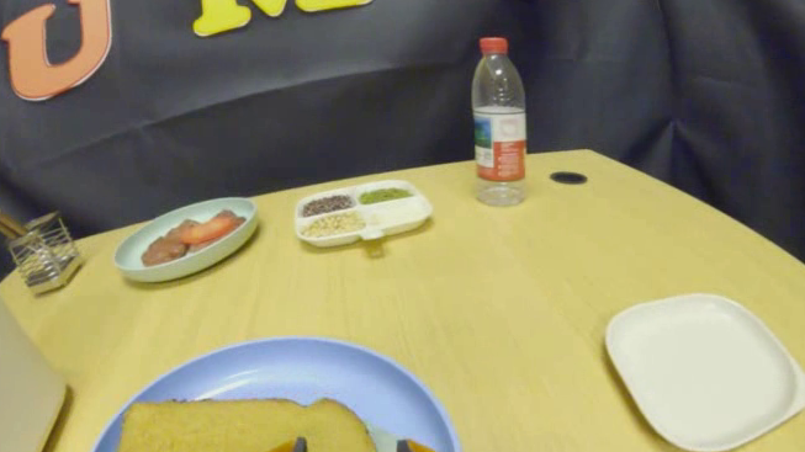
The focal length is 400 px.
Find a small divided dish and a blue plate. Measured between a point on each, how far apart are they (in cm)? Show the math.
Small divided dish: at (353, 221), depth: about 45.7 cm
Blue plate: at (303, 368), depth: about 23.3 cm
Offset in the image plane: about 13.9 cm
Depth offset = 45.7 - 23.3 = 22.4 cm
Straight-line distance = sqrt(offset in the image plane^2 + depth offset^2) = sqrt(13.9^2 + 22.4^2) = 26.4 cm
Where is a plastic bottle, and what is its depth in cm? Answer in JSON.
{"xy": [496, 83], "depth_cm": 37.7}
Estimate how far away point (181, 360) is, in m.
0.282
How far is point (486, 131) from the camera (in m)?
0.414
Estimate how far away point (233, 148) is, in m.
0.683
